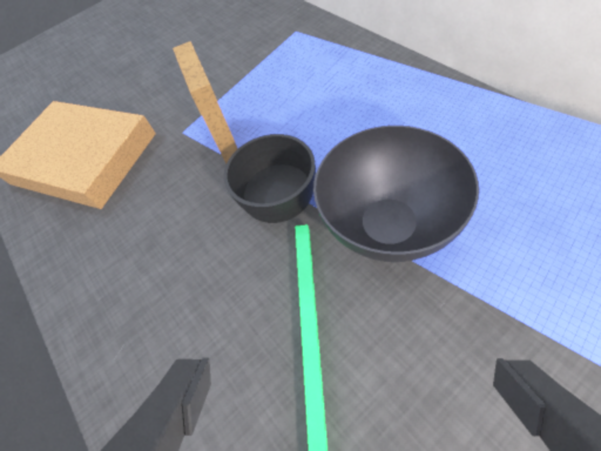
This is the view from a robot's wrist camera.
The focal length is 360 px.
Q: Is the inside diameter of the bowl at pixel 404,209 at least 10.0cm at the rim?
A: yes
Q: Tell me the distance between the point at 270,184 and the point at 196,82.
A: about 14.9cm
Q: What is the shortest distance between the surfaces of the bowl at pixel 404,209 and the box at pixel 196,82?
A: about 14.3cm
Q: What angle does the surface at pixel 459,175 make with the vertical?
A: about 17°
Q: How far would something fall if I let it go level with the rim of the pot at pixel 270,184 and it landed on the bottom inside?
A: about 4.6cm
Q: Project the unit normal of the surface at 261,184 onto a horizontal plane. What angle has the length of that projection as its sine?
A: about 0°
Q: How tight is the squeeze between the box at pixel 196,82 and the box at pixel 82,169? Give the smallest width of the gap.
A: about 8.9cm
